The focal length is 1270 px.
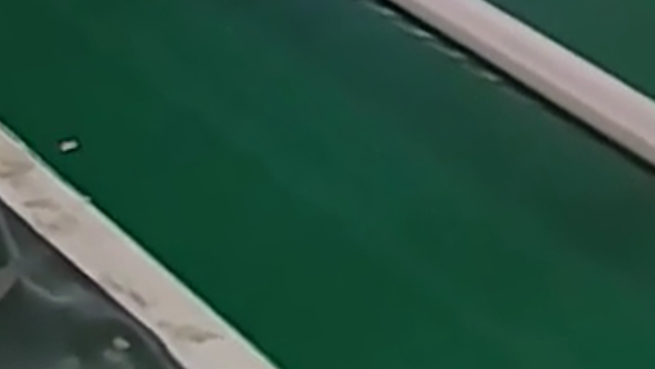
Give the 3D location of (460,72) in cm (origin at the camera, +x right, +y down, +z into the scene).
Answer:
(10.1, -8.5, 97.2)

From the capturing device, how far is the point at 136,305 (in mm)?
845

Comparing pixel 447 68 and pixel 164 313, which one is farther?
pixel 447 68

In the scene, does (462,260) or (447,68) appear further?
(447,68)

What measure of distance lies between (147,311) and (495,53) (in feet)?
1.121

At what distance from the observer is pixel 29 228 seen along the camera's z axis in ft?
2.909

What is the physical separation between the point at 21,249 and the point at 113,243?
0.209 feet

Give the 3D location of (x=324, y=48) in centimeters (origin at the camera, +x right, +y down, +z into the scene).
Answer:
(-0.2, -10.8, 100.7)

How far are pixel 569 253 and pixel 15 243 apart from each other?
1.243 feet

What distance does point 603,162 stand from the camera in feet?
3.014

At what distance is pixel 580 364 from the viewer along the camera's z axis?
0.814 metres

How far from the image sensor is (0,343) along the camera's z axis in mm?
830

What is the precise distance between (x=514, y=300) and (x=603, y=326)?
6.0cm

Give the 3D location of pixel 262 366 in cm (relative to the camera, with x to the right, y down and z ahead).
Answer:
(-4.2, 11.6, 81.9)

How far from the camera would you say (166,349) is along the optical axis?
826 millimetres

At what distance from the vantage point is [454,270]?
88.0 cm

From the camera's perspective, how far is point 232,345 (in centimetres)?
82.8

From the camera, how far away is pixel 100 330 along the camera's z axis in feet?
2.723

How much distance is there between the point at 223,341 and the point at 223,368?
0.061ft

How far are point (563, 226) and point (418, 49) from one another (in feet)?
0.640
